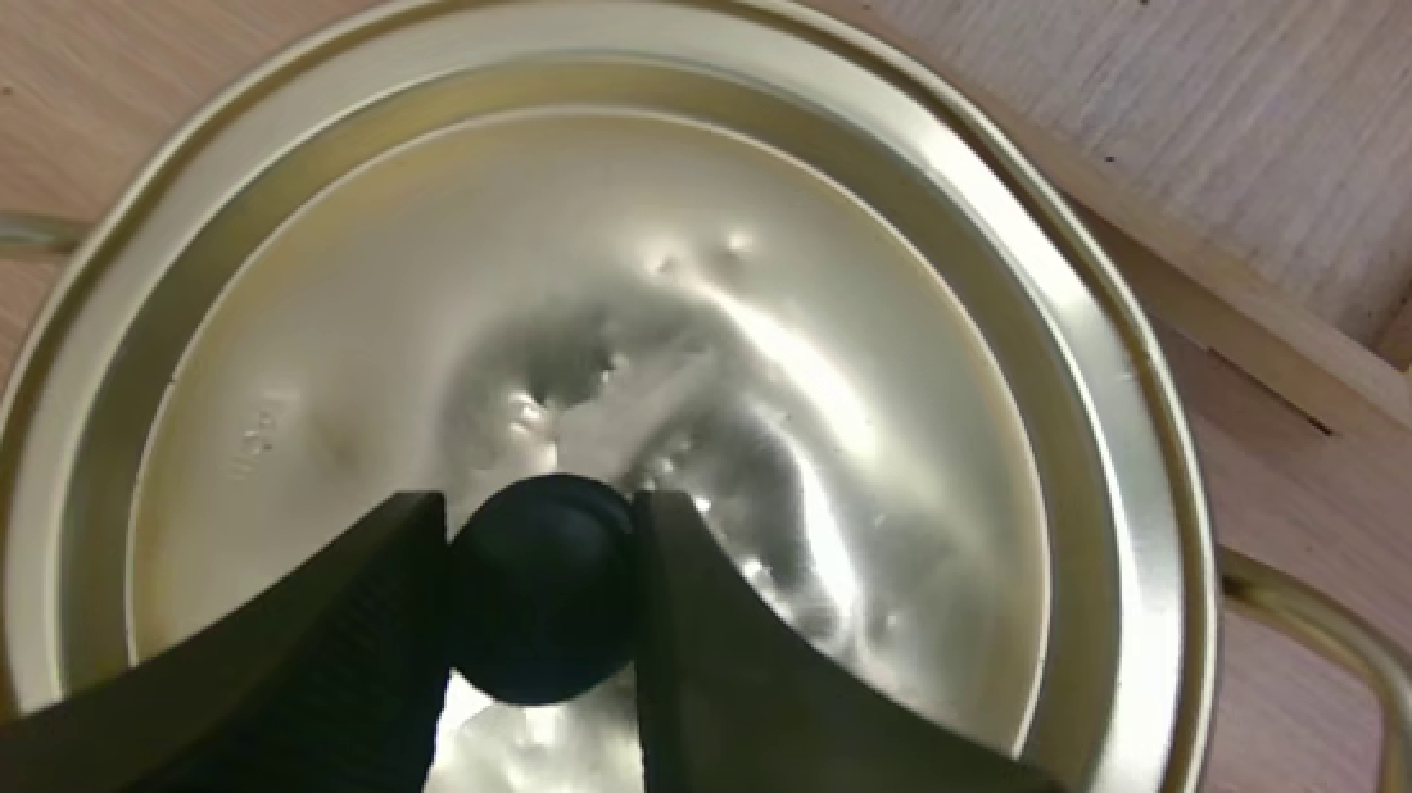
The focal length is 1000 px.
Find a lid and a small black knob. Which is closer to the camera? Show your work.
Lid: pixel (578, 291), depth: about 14.5 cm
Small black knob: pixel (540, 591), depth: about 11.9 cm
Comparison: 11.9 < 14.5
Closer: small black knob
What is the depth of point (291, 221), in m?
0.147
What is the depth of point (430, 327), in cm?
14.6
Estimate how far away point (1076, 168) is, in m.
0.191
